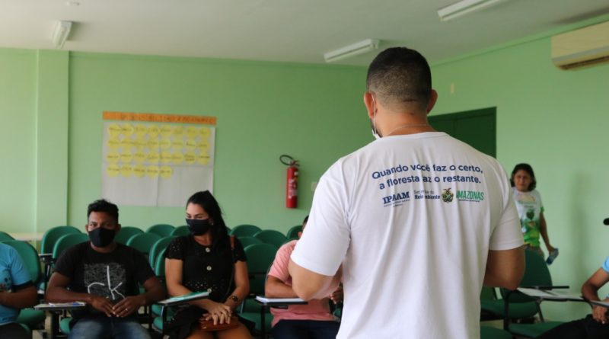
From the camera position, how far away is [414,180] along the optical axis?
1.45 m

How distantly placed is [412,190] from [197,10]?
5636 millimetres

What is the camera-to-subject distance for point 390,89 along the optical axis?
1.53m

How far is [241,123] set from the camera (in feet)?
30.0

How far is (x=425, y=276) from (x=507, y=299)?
354 cm

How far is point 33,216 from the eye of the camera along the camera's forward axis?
834 cm

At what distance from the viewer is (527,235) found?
6793mm

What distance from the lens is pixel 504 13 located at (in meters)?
6.49

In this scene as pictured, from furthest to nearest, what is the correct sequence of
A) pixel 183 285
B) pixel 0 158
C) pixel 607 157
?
1. pixel 0 158
2. pixel 607 157
3. pixel 183 285

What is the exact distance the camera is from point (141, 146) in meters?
8.75

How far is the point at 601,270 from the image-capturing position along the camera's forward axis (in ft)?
13.4

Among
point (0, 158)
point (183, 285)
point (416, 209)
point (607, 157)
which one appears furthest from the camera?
point (0, 158)

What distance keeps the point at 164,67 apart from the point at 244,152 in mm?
1555

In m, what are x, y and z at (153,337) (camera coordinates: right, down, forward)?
(-0.96, 1.07, 4.25)

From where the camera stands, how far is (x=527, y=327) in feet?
14.4

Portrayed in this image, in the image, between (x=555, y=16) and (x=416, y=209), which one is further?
(x=555, y=16)

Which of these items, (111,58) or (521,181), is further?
(111,58)

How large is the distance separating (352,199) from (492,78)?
7.02 metres

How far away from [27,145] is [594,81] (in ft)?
21.6

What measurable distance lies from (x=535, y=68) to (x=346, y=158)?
6.49m

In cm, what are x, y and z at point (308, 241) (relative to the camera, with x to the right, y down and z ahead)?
(1, 15, 144)

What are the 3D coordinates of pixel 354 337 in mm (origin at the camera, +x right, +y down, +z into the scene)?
(108, 364, 1456)

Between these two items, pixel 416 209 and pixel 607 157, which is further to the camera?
pixel 607 157
